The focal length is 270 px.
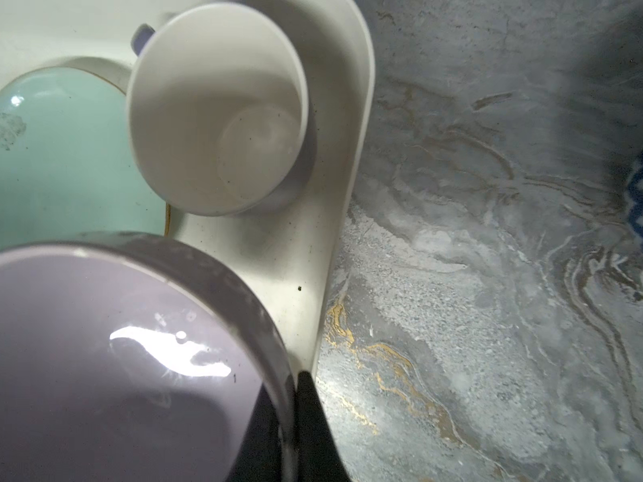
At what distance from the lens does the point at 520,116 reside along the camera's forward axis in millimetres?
192

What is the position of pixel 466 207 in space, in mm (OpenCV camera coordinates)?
(96, -22, 197)

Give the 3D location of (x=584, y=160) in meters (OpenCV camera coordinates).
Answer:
(0.163, -0.047, 0.192)

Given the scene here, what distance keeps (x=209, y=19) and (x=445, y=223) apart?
0.180 metres

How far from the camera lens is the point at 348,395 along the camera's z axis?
0.210 meters

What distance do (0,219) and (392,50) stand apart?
347 mm

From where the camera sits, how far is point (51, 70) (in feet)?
0.603

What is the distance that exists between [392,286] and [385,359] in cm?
5.0

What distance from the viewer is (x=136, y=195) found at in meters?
0.199

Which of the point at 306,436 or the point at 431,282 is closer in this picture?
the point at 306,436

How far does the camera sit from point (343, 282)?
0.671 ft

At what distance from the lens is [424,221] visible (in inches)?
7.84

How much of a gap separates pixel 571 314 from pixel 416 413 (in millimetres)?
117

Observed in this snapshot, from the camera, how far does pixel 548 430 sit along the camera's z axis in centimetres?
20.3

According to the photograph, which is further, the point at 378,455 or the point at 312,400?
the point at 378,455

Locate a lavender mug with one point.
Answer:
[219, 108]

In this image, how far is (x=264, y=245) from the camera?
206 millimetres
